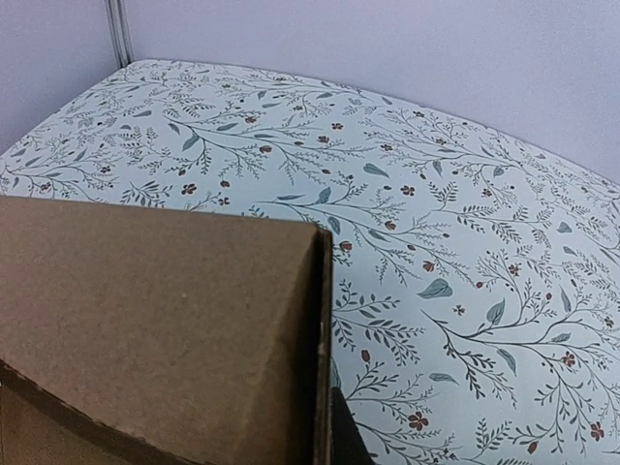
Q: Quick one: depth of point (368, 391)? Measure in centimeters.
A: Point (368, 391) lies at roughly 21.0 cm from the camera.
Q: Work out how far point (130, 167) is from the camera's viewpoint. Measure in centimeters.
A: From the viewpoint of this photo, point (130, 167) is 35.3 cm away.
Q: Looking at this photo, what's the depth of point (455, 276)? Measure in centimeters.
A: Point (455, 276) lies at roughly 27.9 cm from the camera.
